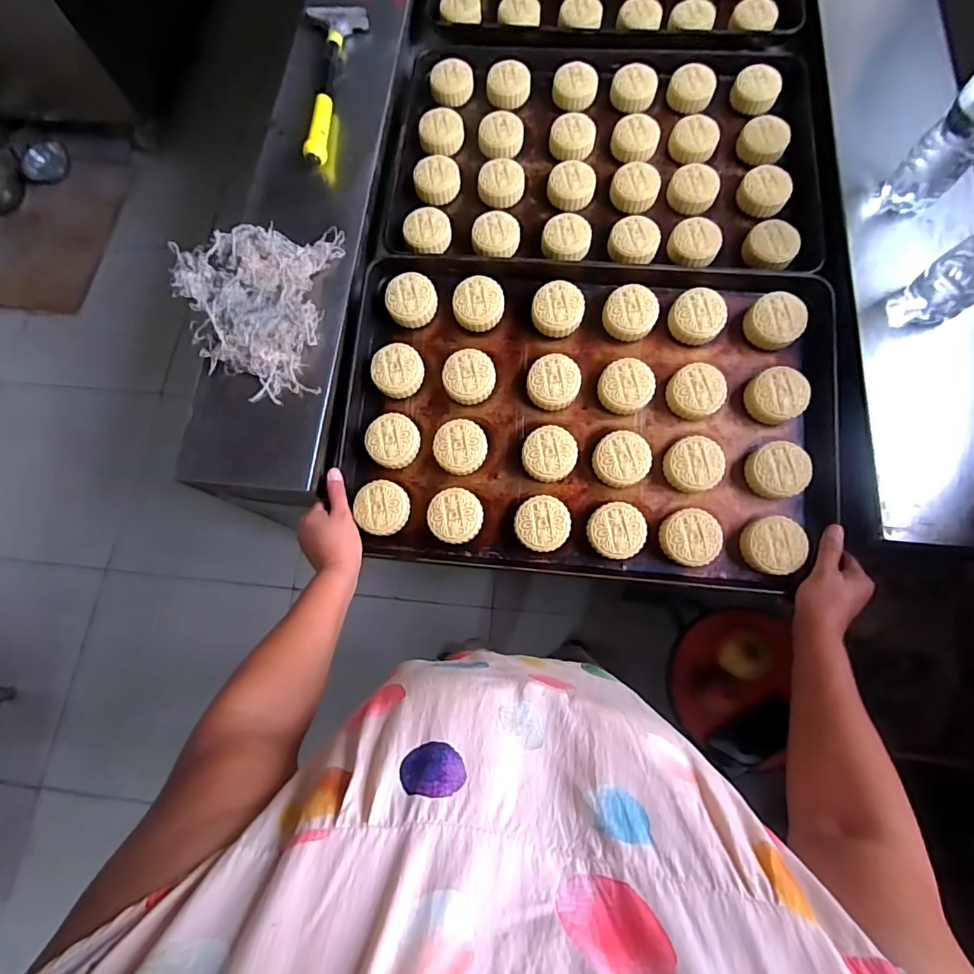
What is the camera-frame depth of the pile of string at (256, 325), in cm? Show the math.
Edges: (253, 224), (253, 402)
True size across the line of sight ≈ 22.8 cm
Size in pixels = 402 − 224 = 178 px
Focal length ≈ 480 px
Distance = focal length × true size / size in pixels = 480 × 22.8 / 178 = 61.5 cm
